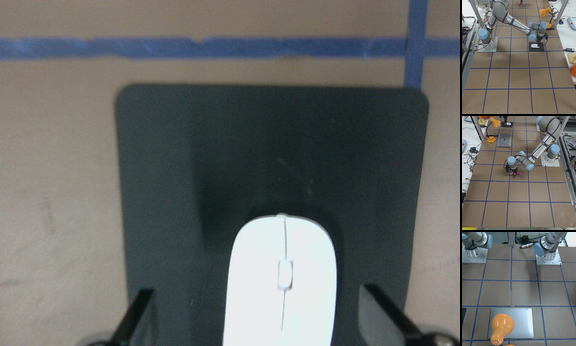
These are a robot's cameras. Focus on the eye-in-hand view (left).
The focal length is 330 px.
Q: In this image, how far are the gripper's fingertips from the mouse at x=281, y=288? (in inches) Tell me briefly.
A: Estimated at 0.6 inches.
